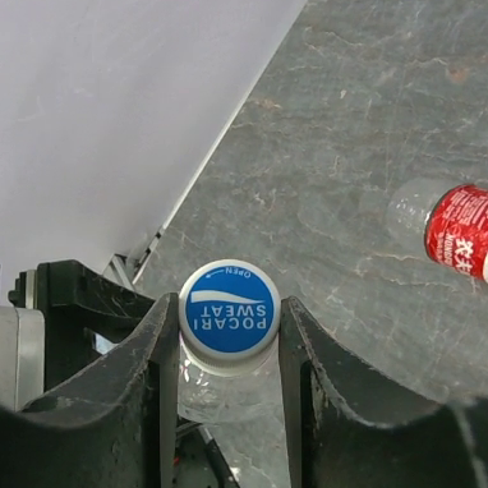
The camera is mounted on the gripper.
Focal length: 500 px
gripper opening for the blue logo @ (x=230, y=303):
2.3 cm.
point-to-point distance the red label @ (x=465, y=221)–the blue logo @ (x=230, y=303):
26.2 cm.
